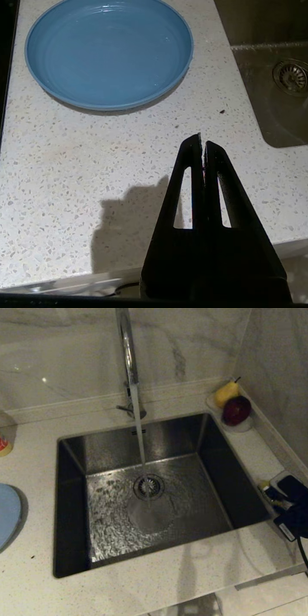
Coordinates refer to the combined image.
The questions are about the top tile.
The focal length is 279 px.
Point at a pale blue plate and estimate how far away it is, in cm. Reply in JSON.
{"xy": [108, 51], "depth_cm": 36.4}
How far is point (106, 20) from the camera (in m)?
0.387
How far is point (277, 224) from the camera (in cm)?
27.9
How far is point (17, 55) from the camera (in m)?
0.355
